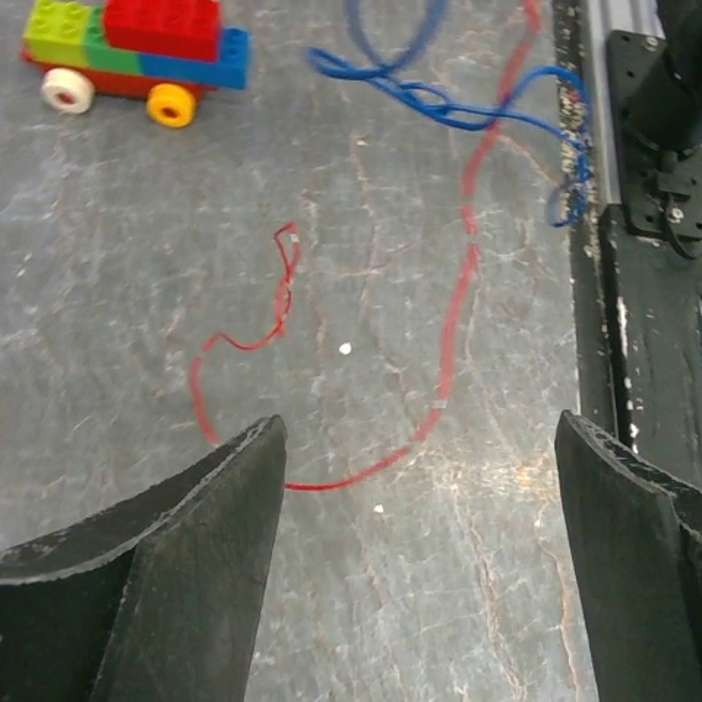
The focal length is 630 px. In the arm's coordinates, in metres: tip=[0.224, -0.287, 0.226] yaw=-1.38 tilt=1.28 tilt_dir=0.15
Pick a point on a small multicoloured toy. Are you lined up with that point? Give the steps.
Small multicoloured toy: pixel (149, 50)
Spot straight below the gripper: (371, 541)
Error right in the picture ≈ -0.149 m
Error up in the picture ≈ 0.280 m
Picture right, in the arm's axes = (cos(yaw), sin(yaw)) = (cos(-1.38), sin(-1.38)) = (0.190, -0.982)
Picture up, in the arm's axes = (-sin(yaw), cos(yaw)) = (0.982, 0.190)
Move = error right × picture right + error up × picture up = -0.149 × (0.190, -0.982) + 0.280 × (0.982, 0.190) = (0.247, 0.200) m
New position = tip + move = (0.224, -0.287) + (0.247, 0.200) = (0.471, -0.087) m
Distance to move = √(0.247² + 0.200²) = 0.318 m
Lined up (within 0.02 m)? 0.318 ≥ 0.02, so no
